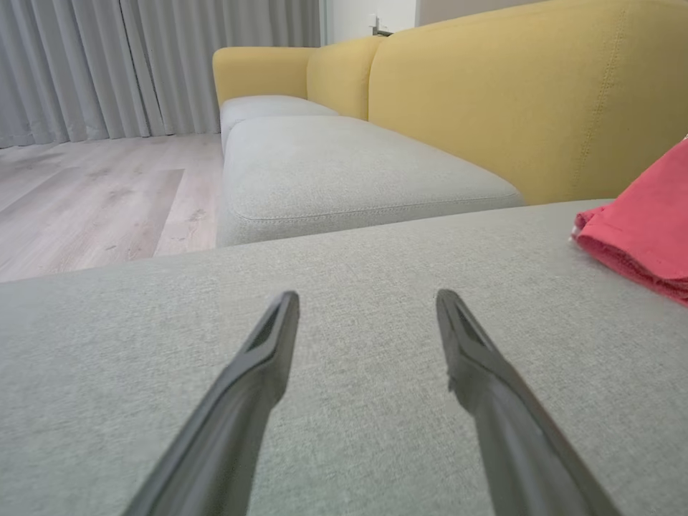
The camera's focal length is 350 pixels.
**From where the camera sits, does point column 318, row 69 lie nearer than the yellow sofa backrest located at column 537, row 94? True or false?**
false

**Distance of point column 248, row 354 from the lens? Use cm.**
Roughly 7.8 cm from the viewpoint.

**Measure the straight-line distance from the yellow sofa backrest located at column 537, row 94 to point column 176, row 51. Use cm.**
roughly 319.3 cm

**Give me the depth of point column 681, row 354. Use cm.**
I'd say 18.3 cm.

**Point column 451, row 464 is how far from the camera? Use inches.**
It's roughly 5.4 in from the lens.

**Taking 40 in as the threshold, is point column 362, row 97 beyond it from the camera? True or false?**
true

